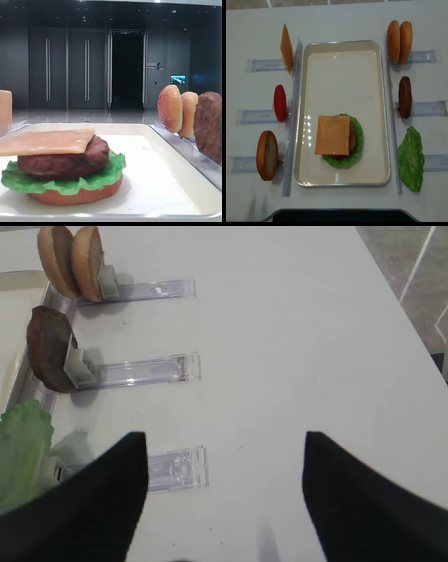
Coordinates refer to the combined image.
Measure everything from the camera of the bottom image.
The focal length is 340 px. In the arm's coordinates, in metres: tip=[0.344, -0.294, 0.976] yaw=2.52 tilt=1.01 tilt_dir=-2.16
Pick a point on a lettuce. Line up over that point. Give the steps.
Lettuce: at (24, 450)
Where the gripper would land: (237, 557)
Offset right in the picture ≈ -0.168 m
Offset up in the picture ≈ 0.070 m
Picture right, in the arm's axes = (cos(yaw), sin(yaw)) = (cos(2.52), sin(2.52)) = (-0.813, 0.582)
Picture up, in the arm's axes = (-sin(yaw), cos(yaw)) = (-0.582, -0.813)
Move = offset right · picture right + offset up · picture up = -0.168 · (-0.813, 0.582) + 0.070 · (-0.582, -0.813) = (0.096, -0.155) m
Goal = tip + move = (0.344, -0.294) + (0.096, -0.155) = (0.440, -0.449) m
Length of the move = √(0.096² + (-0.155)²) = 0.182 m
Lined up before the move (within 0.02 m)? 0.182 ≥ 0.02, so no
